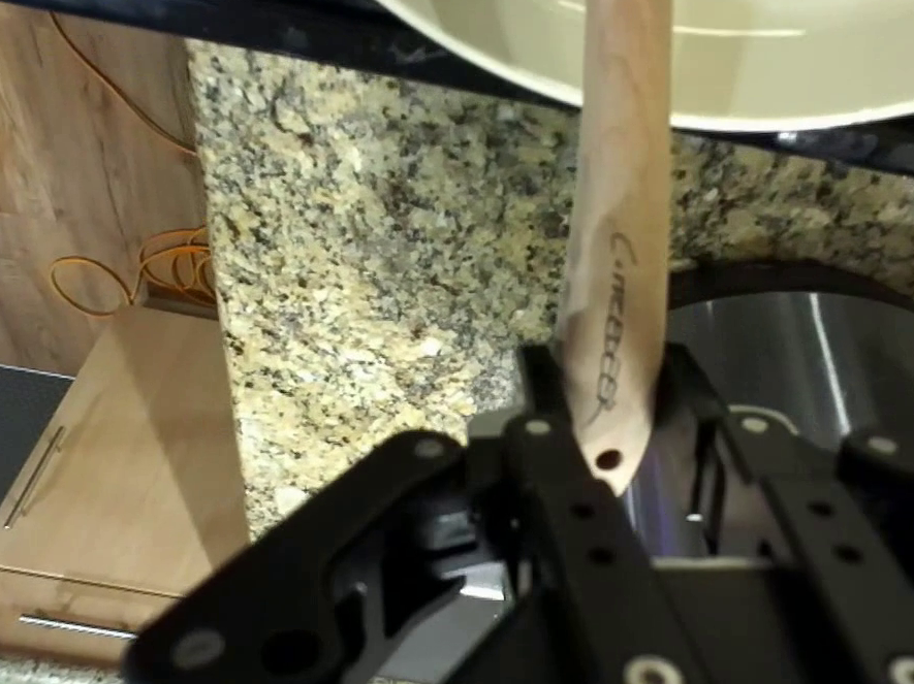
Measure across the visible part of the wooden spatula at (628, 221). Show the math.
Actual size ~ 2.0 cm
Edges: (572, 218), (668, 224)
Size in the image = sqrt((668 - 572)**2 + (224 - 218)**2) = 96 px
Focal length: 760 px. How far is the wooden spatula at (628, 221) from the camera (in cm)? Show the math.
Depth = focal length * actual size / size in the image = 760 * 2.0 / 96 = 15.8 cm
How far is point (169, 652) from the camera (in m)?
0.080
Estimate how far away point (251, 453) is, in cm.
58.2
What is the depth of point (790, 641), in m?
0.084
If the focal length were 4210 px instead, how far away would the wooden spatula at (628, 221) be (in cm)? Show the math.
Depth = focal length * actual size / size in the image = 4210 * 2.0 / 96 = 87.7 cm
